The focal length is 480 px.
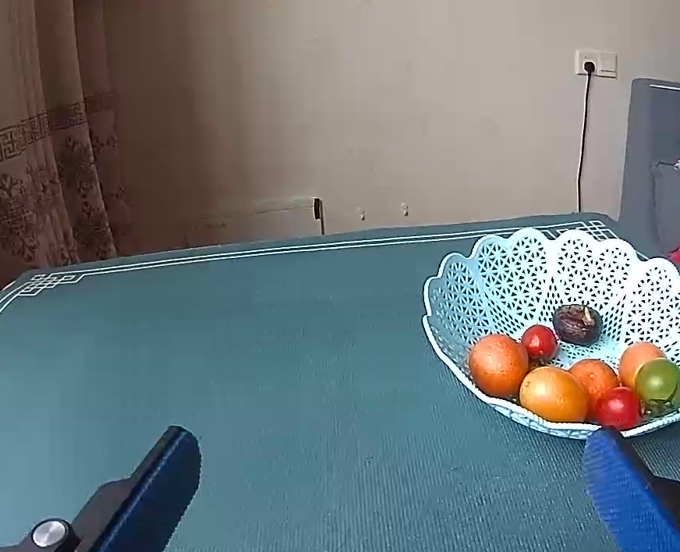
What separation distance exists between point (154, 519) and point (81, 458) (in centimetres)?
24.4

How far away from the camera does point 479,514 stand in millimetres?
228

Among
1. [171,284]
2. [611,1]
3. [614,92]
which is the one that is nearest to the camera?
[171,284]

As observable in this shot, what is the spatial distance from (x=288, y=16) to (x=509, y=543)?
1399mm

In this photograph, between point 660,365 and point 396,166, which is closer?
point 660,365

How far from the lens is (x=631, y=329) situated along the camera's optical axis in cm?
33.0

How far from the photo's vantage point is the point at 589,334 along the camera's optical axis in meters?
0.319

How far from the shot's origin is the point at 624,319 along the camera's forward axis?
33.8 centimetres

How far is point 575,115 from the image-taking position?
145.5 centimetres

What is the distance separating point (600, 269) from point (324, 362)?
9.58 inches

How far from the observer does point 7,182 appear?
627 millimetres

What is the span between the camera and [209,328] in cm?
40.3

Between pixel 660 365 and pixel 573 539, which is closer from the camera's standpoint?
pixel 573 539

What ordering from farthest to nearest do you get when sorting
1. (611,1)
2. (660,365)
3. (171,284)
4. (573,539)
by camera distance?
(611,1) > (171,284) > (660,365) > (573,539)

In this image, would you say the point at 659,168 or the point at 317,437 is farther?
the point at 659,168

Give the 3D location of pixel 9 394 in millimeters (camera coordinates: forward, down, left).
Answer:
(323, 94, 279)

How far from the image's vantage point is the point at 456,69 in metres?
1.369

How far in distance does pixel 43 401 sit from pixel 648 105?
180.7 cm

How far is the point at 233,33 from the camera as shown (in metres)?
1.255

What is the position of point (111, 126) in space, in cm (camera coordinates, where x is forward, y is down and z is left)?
(124.8, -43.8, 67.6)

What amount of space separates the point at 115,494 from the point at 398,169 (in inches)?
58.20

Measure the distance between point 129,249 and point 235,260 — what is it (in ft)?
3.381

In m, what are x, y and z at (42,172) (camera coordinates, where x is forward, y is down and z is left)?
(0.810, -0.209, 0.597)
